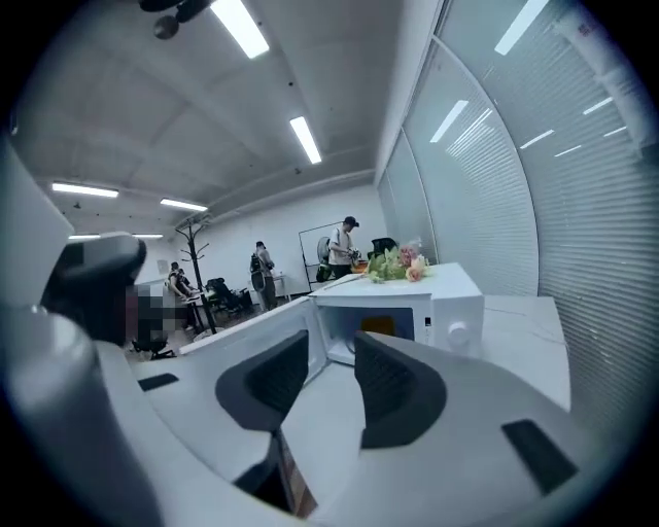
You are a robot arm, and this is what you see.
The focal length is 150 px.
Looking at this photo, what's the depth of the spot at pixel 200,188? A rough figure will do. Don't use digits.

Four hundred five centimetres.

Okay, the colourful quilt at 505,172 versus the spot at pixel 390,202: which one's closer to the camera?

No colourful quilt visible.

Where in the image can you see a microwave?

454,309

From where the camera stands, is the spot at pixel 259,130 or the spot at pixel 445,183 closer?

The spot at pixel 445,183.

